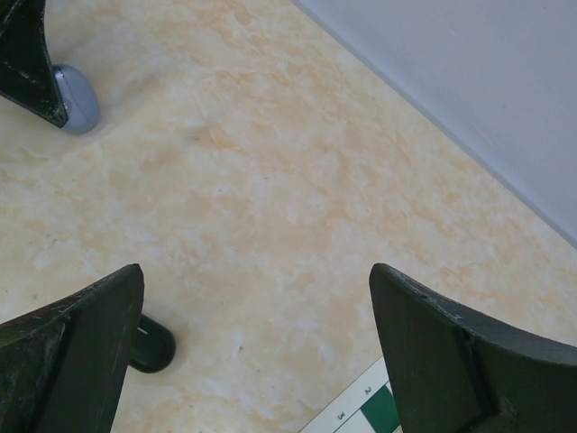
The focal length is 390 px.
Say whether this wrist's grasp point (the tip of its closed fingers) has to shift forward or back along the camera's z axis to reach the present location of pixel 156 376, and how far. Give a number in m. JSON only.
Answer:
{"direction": "forward", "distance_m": 0.175}

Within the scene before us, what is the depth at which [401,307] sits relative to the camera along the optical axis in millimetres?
118

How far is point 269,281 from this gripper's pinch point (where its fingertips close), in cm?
24.4

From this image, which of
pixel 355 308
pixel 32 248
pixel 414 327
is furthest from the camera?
pixel 355 308

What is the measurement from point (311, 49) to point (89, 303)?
50.0 centimetres

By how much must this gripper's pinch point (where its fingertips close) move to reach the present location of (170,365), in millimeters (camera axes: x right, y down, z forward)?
(-90, 108, 182)

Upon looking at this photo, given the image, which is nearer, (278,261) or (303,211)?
(278,261)

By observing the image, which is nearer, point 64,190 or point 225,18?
point 64,190

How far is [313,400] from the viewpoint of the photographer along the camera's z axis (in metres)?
0.361

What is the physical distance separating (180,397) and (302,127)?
319mm

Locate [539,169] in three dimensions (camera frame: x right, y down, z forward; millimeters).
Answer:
(340, -64, 545)

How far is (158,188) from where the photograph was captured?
0.384m

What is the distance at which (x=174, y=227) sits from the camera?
14.77 inches

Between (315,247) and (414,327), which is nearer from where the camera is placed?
(414,327)

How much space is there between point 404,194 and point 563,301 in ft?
0.825

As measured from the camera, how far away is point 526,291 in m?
0.498

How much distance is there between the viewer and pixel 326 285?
409 millimetres

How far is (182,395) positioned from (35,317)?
0.271 metres

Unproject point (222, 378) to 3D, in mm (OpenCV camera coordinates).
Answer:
(-59, 144, 341)

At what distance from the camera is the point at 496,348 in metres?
0.074

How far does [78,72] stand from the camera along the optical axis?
0.355m

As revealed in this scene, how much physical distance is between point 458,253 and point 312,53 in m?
0.318

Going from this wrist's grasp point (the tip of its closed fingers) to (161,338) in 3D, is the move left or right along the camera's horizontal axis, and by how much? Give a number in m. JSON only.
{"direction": "left", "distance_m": 0.093}

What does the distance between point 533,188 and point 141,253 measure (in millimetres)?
533

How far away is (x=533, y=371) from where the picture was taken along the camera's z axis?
63mm

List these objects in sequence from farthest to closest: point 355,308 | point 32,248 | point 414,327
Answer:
point 355,308
point 32,248
point 414,327

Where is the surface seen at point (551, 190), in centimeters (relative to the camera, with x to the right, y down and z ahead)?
(36.4, -3.5, 55.6)
